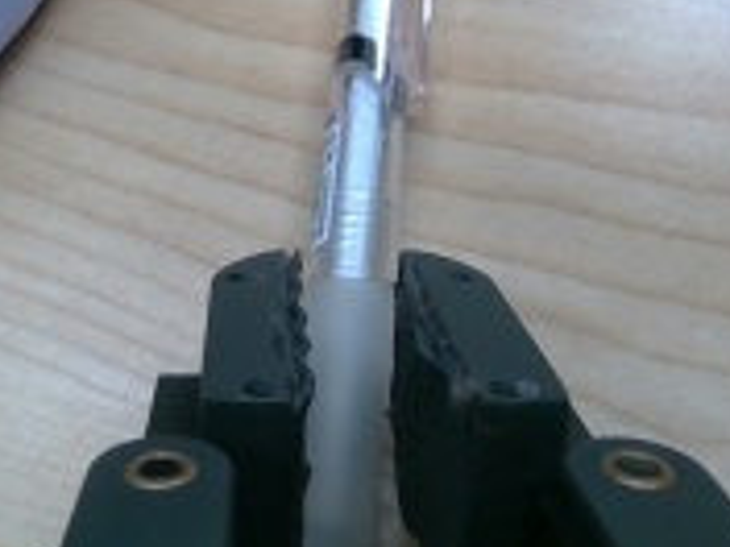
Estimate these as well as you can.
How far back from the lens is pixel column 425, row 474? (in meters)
Along the camera's viewing axis, pixel column 425, row 474 is 0.082 meters out.
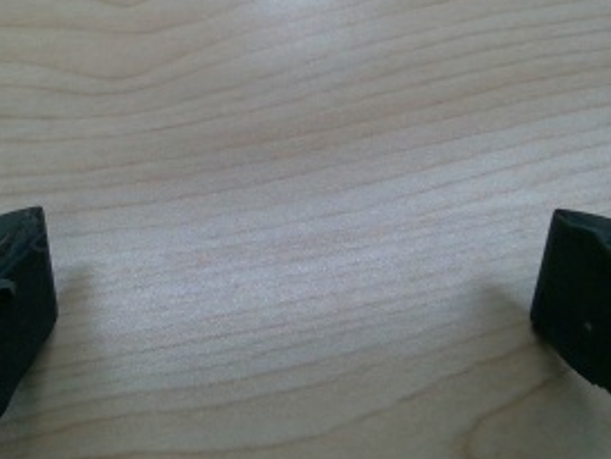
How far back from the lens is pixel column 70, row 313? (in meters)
Along the camera's viewing axis, pixel column 70, row 313 is 0.092 meters out.
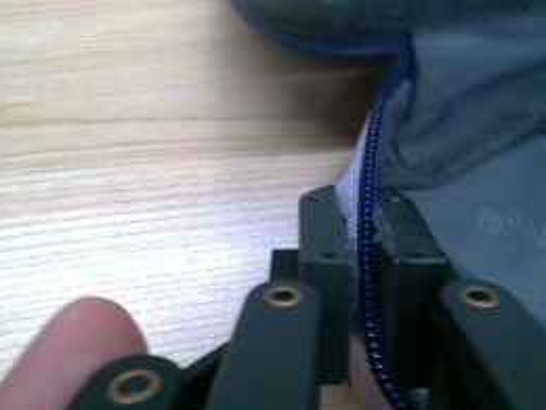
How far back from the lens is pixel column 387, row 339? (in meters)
Along the camera's viewing axis, pixel column 387, row 339 is 0.082 meters out.
